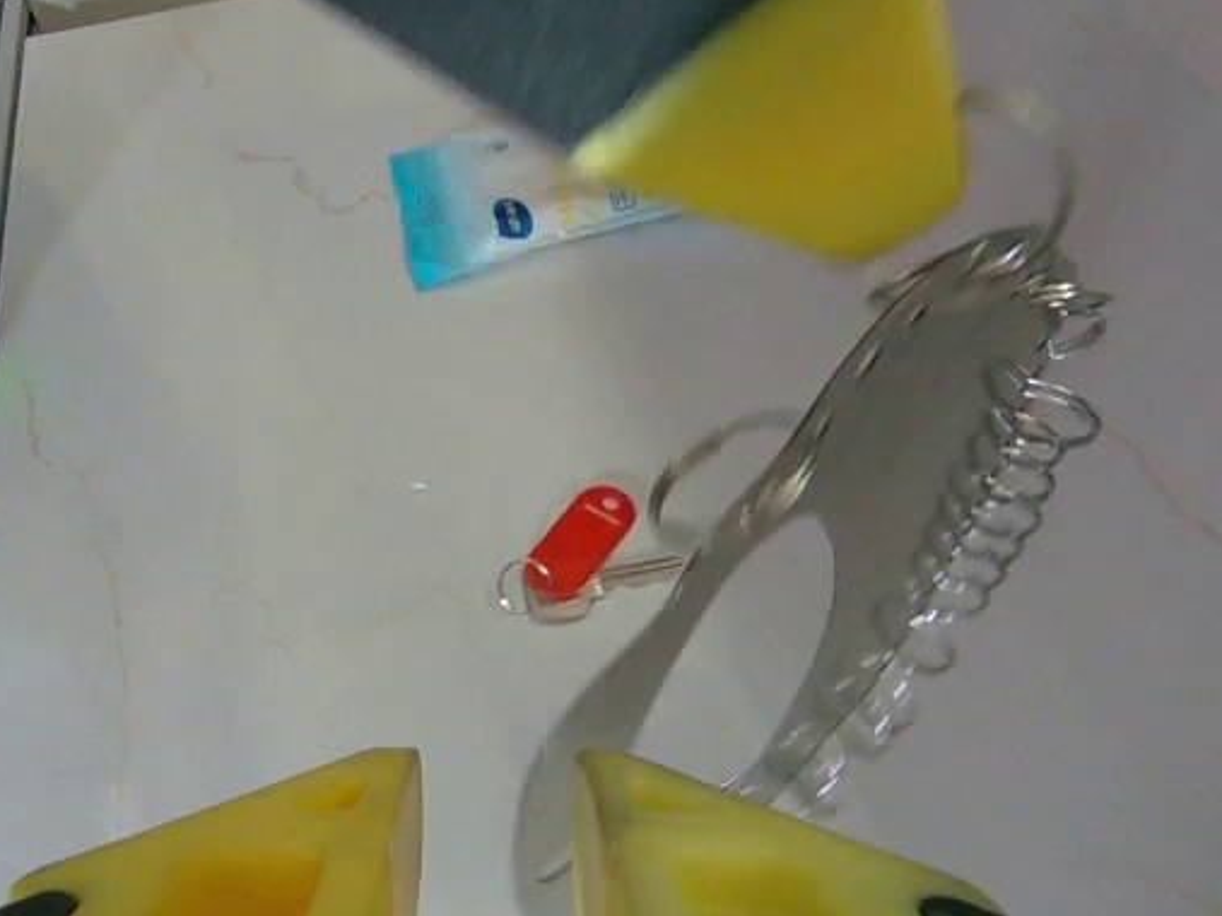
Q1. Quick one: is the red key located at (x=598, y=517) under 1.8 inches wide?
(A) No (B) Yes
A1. B

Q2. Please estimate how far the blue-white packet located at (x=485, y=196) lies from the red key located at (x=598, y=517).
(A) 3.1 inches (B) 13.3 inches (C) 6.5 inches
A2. C

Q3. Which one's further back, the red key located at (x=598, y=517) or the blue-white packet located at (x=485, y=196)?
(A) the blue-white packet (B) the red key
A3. A

